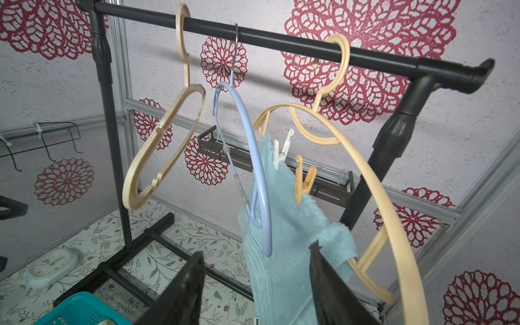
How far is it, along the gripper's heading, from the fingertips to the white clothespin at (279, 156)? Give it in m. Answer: roughly 0.242 metres
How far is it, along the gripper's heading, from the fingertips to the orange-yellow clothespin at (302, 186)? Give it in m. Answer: roughly 0.158 metres
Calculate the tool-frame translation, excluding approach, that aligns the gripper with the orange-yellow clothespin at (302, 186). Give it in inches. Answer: right: 2.5 inches; down: 2.5 inches
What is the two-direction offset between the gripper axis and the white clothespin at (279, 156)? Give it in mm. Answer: right: 37 millimetres; down: 58 millimetres
